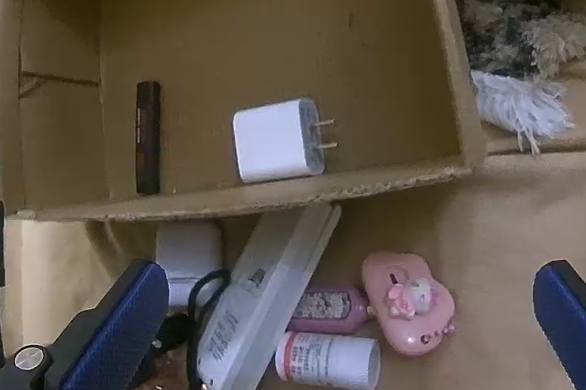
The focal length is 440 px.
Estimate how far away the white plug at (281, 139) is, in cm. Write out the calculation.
Real size ≈ 5.0 cm
Endpoints: (234, 147), (321, 134)
Size in pixels = √((321 − 234)² + (147 − 134)²) = 88 px
Distance from the camera = focal length × real size / size in pixels = 440 × 5.0 / 88 = 25.0 cm
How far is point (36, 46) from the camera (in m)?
0.256
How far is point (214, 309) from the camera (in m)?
0.226
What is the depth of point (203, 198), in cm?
20.4
